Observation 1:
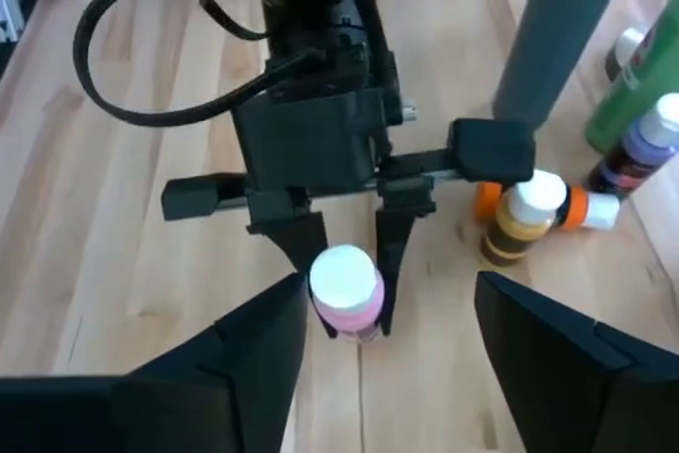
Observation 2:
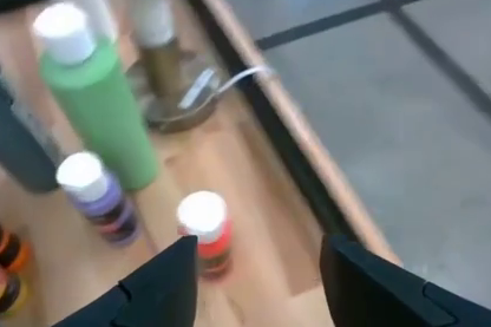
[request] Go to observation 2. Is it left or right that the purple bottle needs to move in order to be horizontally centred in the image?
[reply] right
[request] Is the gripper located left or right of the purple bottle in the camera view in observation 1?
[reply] left
